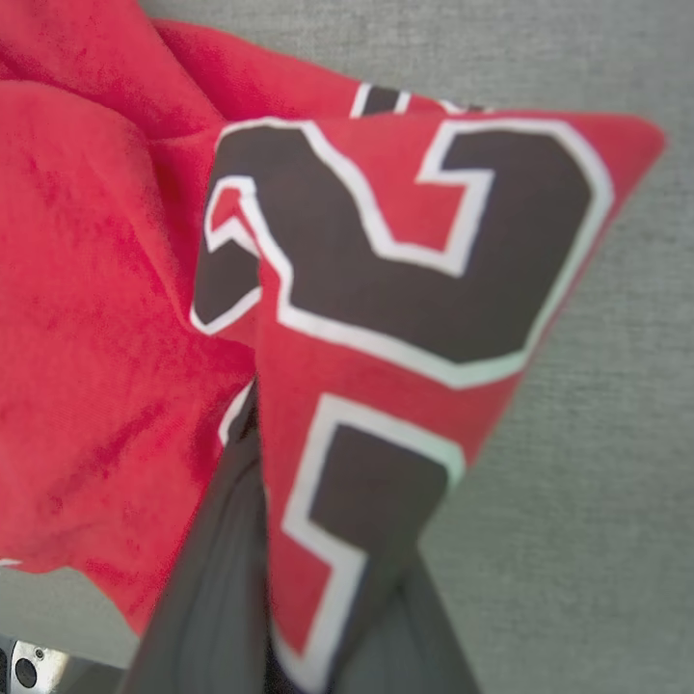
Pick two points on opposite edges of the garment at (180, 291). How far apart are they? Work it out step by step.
Actual span ≈ 16.4 cm
Endpoints: (112, 599), (236, 39)
Span in pixels = √((236 - 112)² + (599 - 39)²) = 574 px
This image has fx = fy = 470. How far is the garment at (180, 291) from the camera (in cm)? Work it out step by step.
Distance = focal length · actual span / span in pixels = 470 · 16.4 / 574 = 13.4 cm
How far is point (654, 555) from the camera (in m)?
0.121
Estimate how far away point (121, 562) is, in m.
0.140
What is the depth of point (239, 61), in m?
0.120
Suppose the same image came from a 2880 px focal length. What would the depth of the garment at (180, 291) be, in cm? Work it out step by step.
Distance = focal length · actual span / span in pixels = 2880 · 16.4 / 574 = 82.3 cm
